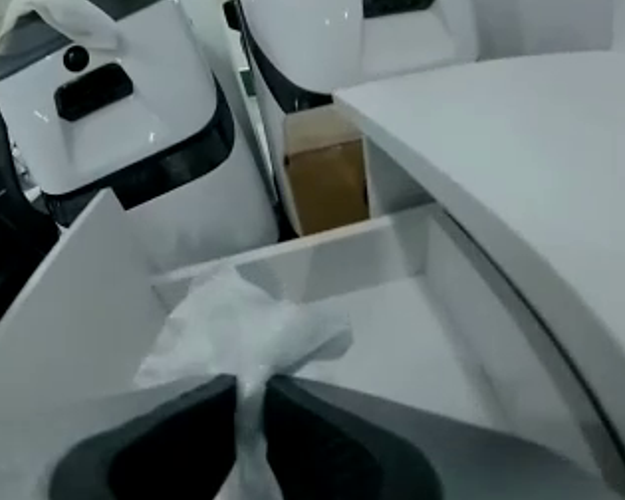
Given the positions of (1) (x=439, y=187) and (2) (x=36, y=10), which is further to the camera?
(2) (x=36, y=10)

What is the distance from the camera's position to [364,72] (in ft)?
1.83

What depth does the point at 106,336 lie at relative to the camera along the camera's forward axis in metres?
0.21

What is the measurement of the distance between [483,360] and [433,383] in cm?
4.6

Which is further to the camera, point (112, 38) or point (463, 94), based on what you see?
point (112, 38)

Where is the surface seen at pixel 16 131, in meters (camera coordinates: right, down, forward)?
(-0.659, -0.265, 0.442)

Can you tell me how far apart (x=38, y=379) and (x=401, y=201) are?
0.34 metres

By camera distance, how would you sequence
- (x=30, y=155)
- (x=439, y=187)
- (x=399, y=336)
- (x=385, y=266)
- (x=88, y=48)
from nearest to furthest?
(x=439, y=187) → (x=399, y=336) → (x=385, y=266) → (x=88, y=48) → (x=30, y=155)

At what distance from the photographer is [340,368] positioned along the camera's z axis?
27.9 centimetres

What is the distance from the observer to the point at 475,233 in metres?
0.10

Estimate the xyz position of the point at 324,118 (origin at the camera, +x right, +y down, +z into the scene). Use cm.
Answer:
(2.3, -20.0, 43.5)

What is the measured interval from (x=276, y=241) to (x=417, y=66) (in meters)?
0.63

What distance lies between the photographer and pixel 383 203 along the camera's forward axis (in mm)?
304

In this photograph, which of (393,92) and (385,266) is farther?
(385,266)

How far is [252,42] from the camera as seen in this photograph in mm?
646

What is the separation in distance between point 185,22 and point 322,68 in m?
0.34

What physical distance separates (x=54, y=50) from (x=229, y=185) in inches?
20.21

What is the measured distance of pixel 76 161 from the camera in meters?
0.52

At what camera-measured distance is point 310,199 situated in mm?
430

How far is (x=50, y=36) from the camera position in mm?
363

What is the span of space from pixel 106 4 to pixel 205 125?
342mm

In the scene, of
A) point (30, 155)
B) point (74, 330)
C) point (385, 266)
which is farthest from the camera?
point (30, 155)

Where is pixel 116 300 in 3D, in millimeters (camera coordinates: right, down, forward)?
(-174, 49, 231)
